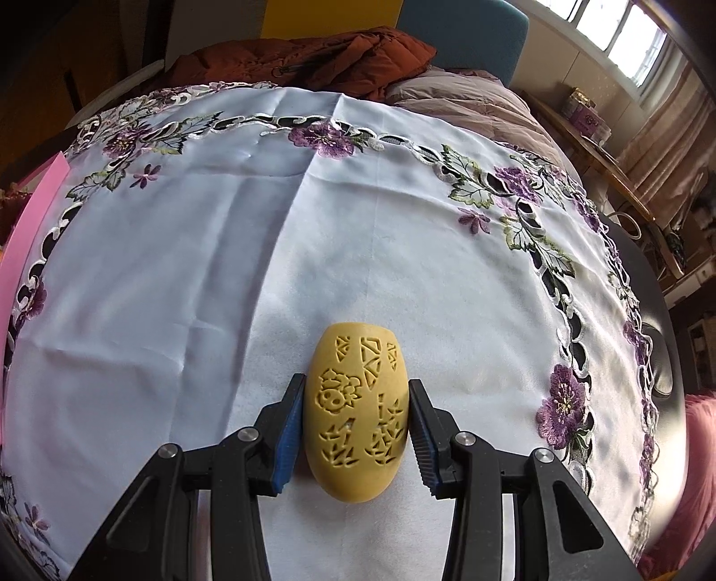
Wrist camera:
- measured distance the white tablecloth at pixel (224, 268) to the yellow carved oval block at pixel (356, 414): 10 centimeters
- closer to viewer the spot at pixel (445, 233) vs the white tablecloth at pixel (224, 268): the white tablecloth at pixel (224, 268)
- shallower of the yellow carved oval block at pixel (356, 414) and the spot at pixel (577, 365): the yellow carved oval block at pixel (356, 414)
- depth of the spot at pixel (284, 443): 8 centimeters
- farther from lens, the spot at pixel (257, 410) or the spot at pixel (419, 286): the spot at pixel (419, 286)
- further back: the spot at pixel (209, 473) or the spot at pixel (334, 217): the spot at pixel (334, 217)
